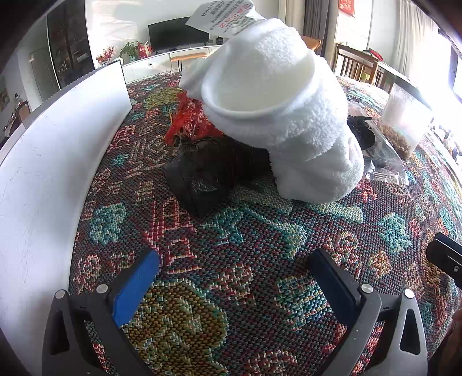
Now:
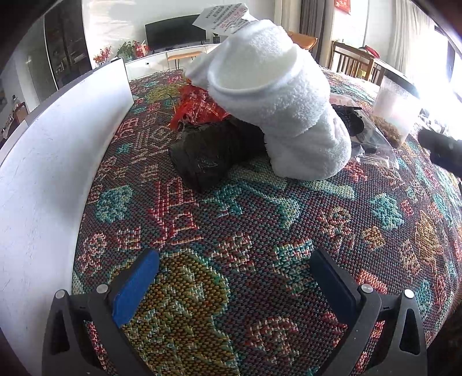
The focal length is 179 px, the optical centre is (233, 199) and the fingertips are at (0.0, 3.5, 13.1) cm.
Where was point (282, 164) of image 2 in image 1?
[288, 186]
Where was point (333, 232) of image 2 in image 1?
[339, 260]
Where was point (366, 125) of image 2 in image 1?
[376, 137]
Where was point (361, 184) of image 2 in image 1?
[370, 204]
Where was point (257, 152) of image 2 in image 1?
[261, 171]
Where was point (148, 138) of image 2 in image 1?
[144, 149]
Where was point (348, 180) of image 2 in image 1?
[357, 200]
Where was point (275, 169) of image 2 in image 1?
[281, 190]
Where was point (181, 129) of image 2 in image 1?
[177, 143]
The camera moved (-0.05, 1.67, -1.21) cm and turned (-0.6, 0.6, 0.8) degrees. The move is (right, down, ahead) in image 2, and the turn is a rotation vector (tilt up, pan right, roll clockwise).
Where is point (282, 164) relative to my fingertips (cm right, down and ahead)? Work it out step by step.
In image 1: (288, 186)
Lens distortion: too large to triangulate
Estimated depth ~ 13.6 cm
Right of the camera ~ 3.9 cm
Down from the camera ~ -2.8 cm
From the fingertips = (right, down, depth) - fingertips = (3.9, -2.8, 13.6) - (0.0, 3.5, 13.1) = (3.9, -6.3, 0.5) cm
If I closed now, would that point be between the fingertips? no
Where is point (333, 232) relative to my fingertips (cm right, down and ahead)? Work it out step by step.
In image 1: (339, 260)
Lens distortion: too large to triangulate
Estimated depth ~ 11.9 cm
Right of the camera ~ 7.7 cm
Down from the camera ~ 2.5 cm
From the fingertips = (right, down, depth) - fingertips = (7.7, 2.5, 11.9) - (0.0, 3.5, 13.1) = (7.7, -1.0, -1.2) cm
If I closed now, would that point be between the fingertips? no
